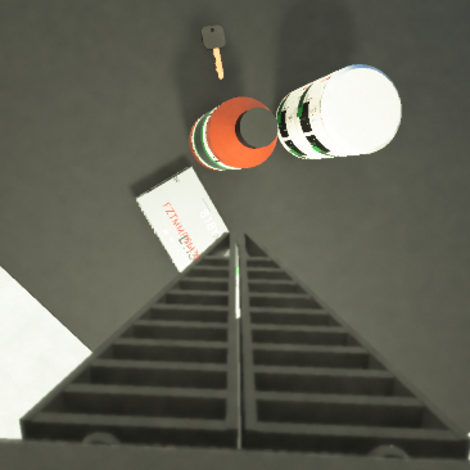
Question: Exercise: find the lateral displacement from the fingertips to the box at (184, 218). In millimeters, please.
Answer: 45 mm to the left

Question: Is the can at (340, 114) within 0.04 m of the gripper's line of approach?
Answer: no

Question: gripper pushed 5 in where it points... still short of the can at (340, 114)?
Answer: yes

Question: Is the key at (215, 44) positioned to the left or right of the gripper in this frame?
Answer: left

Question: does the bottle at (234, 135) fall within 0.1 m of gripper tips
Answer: no

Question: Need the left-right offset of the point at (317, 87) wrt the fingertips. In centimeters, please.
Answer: 7.0 cm to the right

